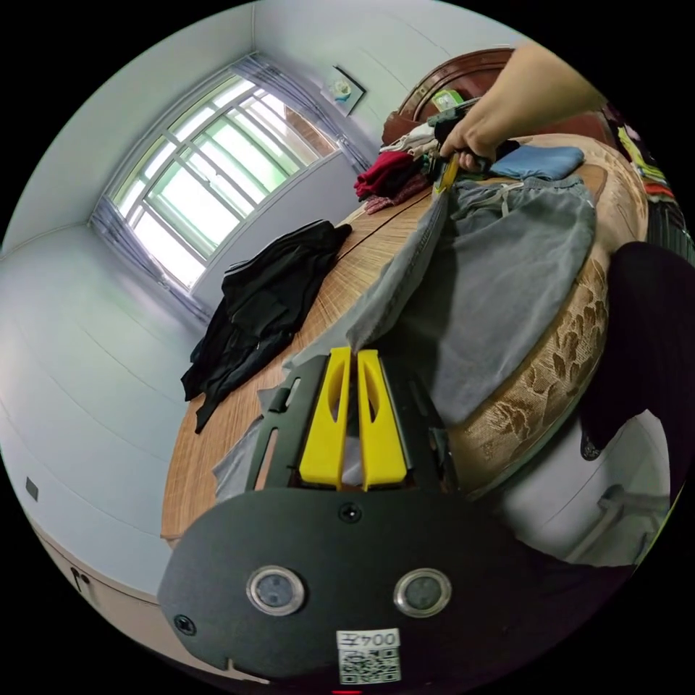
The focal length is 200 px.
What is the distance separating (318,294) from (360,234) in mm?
536

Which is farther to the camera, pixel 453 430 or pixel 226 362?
pixel 226 362

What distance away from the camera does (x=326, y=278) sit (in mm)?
935

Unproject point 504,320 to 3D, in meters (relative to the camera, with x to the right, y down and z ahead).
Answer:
(0.235, -0.049, 0.259)

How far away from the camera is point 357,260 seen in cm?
84.2

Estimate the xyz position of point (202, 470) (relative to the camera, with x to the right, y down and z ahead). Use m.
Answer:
(-0.605, 0.478, 0.618)

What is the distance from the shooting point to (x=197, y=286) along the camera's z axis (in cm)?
263.1

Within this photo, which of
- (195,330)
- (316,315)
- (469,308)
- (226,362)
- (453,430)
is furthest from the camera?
(195,330)

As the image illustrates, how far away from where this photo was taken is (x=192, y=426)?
98.9cm

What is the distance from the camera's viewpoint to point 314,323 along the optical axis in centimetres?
70.8

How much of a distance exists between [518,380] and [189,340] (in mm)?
3678

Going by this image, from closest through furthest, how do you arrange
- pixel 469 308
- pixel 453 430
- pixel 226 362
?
pixel 453 430 → pixel 469 308 → pixel 226 362

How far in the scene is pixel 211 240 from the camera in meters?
2.470

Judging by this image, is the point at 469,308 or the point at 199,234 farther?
the point at 199,234

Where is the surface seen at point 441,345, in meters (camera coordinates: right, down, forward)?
(0.147, -0.011, 0.312)

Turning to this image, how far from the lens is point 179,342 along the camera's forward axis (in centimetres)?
238.3

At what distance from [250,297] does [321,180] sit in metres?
2.521

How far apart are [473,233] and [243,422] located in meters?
0.870

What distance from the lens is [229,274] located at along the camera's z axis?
91.8cm

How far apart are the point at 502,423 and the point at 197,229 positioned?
153.86 inches

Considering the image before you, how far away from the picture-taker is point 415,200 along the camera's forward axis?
38.12 inches

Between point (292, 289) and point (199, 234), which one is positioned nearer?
point (292, 289)

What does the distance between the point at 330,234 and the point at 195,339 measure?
3003mm
